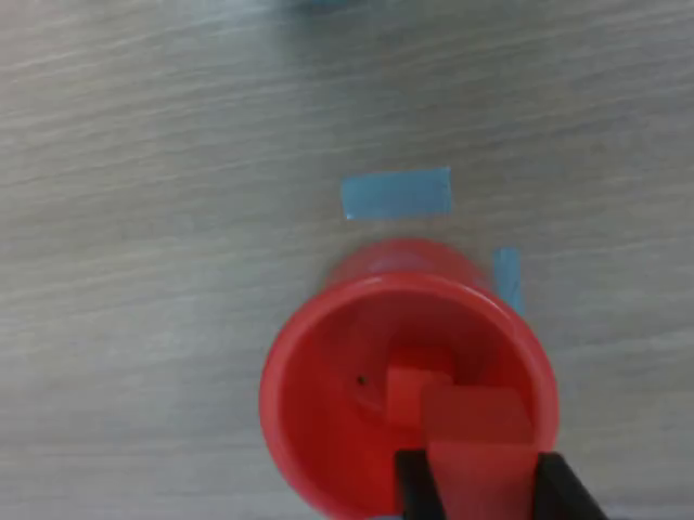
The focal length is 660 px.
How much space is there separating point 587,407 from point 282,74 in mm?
188

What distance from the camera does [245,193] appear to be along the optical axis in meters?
0.27

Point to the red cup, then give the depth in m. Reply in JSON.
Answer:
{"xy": [315, 380], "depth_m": 0.258}

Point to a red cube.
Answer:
(477, 438)

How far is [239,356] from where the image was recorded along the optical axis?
29.5cm

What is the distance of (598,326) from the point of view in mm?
275

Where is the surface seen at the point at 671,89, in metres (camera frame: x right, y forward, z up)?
(0.120, 0.247, 0.064)

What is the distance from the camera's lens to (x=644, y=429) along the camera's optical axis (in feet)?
0.94

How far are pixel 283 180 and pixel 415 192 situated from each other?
0.05 m

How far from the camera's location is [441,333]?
27.4 centimetres

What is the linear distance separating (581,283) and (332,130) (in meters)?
0.12

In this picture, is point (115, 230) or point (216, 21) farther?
point (115, 230)

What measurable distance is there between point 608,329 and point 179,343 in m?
0.18

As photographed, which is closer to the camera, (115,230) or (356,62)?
(356,62)

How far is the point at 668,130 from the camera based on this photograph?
25.1 centimetres

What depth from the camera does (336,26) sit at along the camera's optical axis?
0.823ft

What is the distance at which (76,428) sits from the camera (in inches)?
12.32

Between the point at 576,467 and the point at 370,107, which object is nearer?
the point at 370,107

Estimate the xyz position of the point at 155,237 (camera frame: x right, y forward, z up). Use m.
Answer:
(-0.081, 0.282, 0.010)
